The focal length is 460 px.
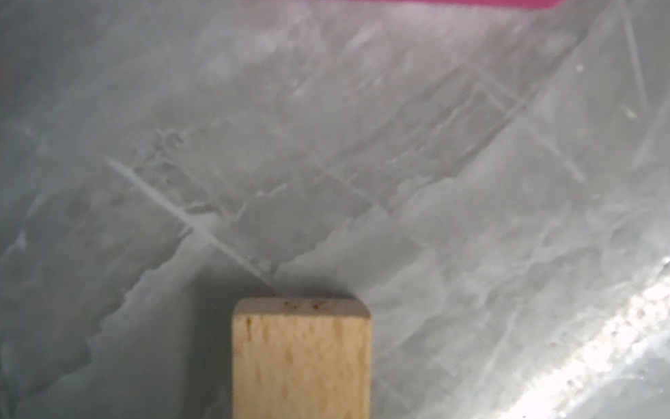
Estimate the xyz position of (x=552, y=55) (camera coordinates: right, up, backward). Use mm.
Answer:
(40, 26, -90)

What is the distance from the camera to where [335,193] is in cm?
8.9

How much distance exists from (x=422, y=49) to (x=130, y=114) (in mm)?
56

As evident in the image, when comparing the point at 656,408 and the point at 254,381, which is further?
the point at 656,408

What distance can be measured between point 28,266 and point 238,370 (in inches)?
1.94

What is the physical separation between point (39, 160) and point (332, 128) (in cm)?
5.7

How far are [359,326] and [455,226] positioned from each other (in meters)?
0.029

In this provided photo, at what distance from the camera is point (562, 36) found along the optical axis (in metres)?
0.090

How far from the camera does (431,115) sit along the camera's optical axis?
8.9cm

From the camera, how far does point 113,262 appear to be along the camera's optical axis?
0.088 m

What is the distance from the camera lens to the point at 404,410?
0.299ft

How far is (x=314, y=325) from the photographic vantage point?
74mm

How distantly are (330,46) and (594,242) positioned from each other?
2.43 inches

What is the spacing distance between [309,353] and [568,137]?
0.062m

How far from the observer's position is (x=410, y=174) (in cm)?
8.9

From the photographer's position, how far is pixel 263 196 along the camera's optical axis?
8.8cm

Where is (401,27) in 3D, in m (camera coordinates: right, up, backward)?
(0.012, 0.031, -0.088)

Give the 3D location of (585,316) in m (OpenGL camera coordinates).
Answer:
(0.049, -0.020, -0.092)

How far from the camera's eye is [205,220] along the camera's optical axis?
0.088 m
